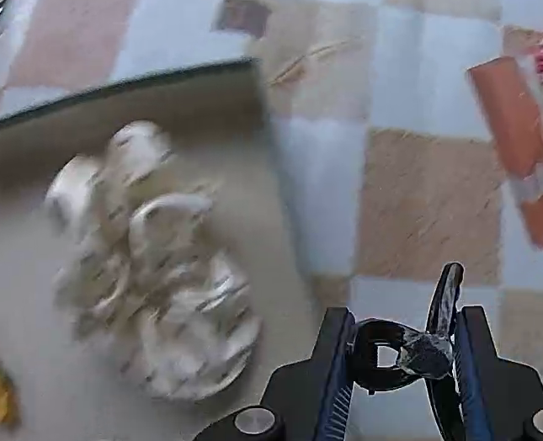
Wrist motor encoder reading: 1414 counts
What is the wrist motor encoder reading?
The wrist motor encoder reads 1414 counts.
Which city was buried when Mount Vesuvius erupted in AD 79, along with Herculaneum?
Pompeii was buried in that eruption.
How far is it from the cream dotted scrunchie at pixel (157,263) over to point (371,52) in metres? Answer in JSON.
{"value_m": 0.138}
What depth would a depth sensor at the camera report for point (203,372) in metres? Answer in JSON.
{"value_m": 0.184}
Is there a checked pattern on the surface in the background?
Yes, there is.
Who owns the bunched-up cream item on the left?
I can't tell from the photo who owns it.
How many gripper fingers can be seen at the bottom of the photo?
Two gripper fingers can be seen.
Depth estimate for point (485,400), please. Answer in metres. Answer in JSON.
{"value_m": 0.079}
